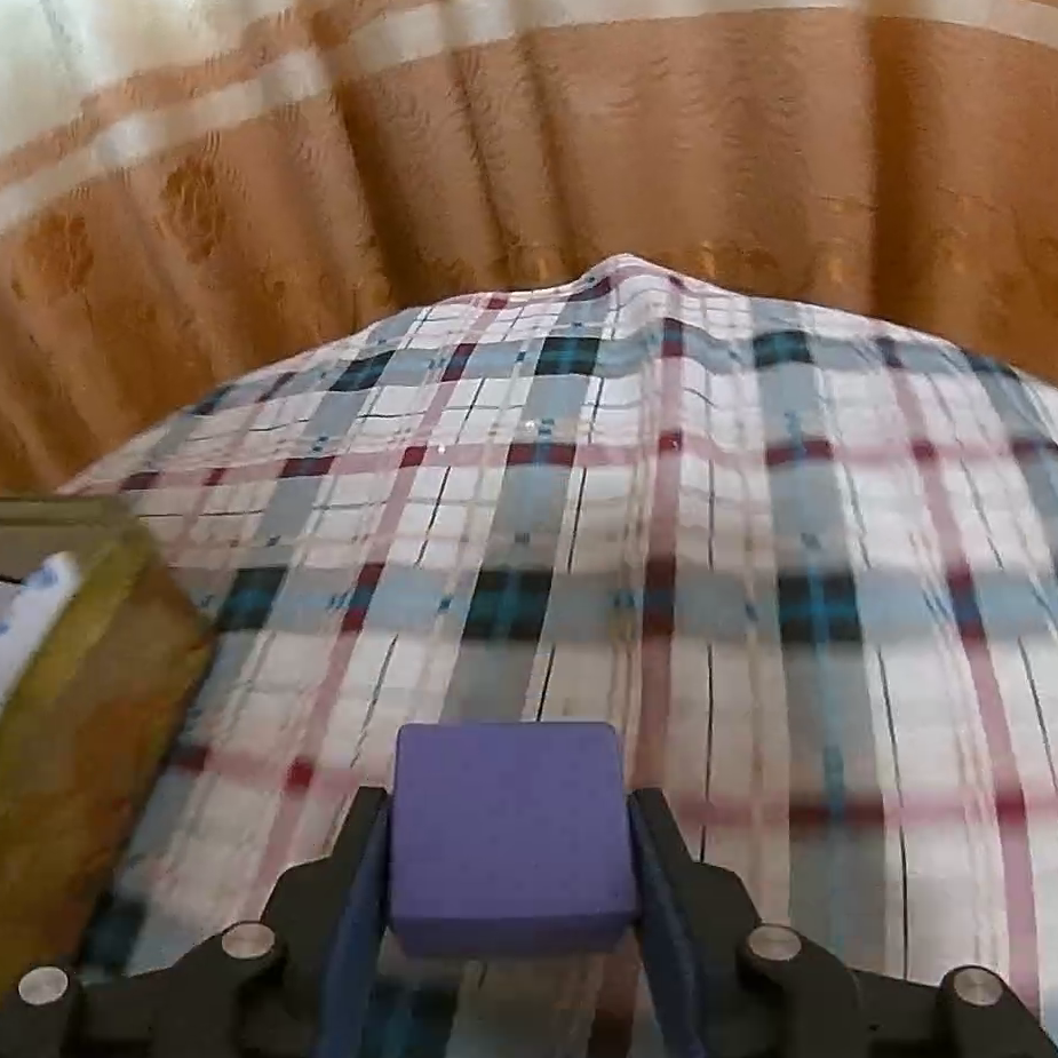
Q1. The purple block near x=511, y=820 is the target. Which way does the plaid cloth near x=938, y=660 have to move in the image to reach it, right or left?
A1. left

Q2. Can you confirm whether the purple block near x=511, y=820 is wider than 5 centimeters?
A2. No

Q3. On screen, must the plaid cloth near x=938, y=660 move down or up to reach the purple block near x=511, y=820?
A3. down

